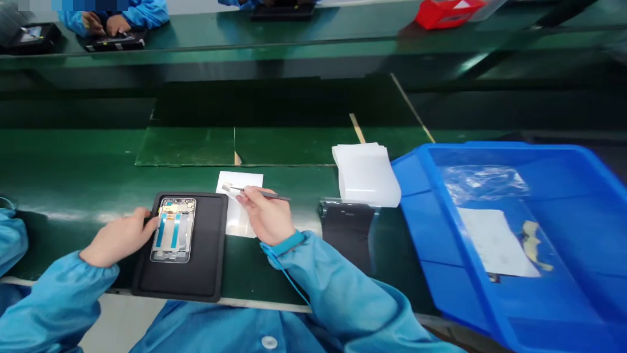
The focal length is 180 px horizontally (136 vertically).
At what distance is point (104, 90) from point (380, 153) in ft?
5.118

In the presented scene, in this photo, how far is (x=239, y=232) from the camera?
340mm

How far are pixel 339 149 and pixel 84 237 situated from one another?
629mm

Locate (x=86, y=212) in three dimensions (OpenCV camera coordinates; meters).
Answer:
(-0.467, 0.106, 0.226)

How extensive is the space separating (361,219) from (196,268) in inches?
13.12

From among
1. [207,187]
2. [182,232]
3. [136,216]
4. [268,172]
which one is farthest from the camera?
[268,172]

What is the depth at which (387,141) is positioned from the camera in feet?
1.829

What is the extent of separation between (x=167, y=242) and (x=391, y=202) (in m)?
0.461

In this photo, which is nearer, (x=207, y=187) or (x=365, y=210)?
(x=207, y=187)

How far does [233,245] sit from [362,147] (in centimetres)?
39.5

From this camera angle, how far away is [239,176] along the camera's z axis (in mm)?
386

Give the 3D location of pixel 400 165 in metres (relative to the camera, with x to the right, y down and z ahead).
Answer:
(0.155, -0.027, 0.487)

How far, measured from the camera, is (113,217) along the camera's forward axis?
0.245 m

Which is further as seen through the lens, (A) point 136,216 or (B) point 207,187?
(B) point 207,187

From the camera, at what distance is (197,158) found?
37.0 cm

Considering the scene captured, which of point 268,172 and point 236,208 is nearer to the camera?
point 236,208

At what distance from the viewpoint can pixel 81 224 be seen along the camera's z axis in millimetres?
218

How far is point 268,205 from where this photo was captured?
0.971ft

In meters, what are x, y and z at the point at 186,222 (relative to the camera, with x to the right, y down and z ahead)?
(-0.234, 0.124, 0.296)

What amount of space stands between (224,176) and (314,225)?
23.2 centimetres

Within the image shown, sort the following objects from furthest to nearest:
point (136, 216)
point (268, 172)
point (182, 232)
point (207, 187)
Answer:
1. point (268, 172)
2. point (207, 187)
3. point (182, 232)
4. point (136, 216)

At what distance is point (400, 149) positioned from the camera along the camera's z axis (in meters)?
0.547

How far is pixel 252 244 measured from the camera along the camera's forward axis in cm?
34.1
